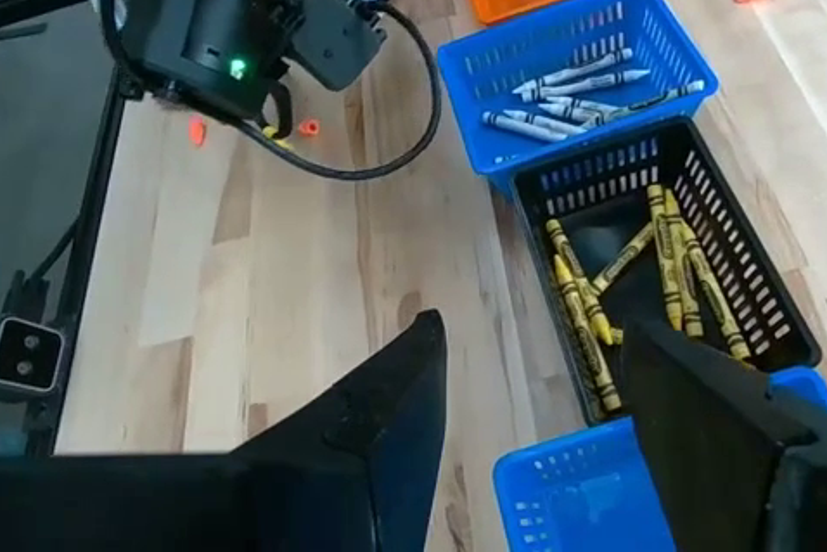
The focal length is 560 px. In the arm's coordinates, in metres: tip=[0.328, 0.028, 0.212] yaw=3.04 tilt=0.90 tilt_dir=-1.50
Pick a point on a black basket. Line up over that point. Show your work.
Black basket: at (670, 277)
Where the gripper would land: (596, 471)
Error right in the image: about 0.052 m
Error up in the image: about 0.105 m
Image right, in the arm's axes = (cos(yaw), sin(yaw)) = (cos(3.04), sin(3.04)) = (-0.995, 0.101)
Image up, in the arm's axes = (-sin(yaw), cos(yaw)) = (-0.101, -0.995)
Move = error right * image right + error up * image up = 0.052 * (-0.995, 0.101) + 0.105 * (-0.101, -0.995) = (-0.062, -0.099) m
Goal = tip + move = (0.328, 0.028) + (-0.062, -0.099) = (0.266, -0.071) m
Distance to move = sqrt((-0.062)^2 + (-0.099)^2) = 0.117 m
Already lined up (within 0.02 m)? 0.117 >= 0.02, so no
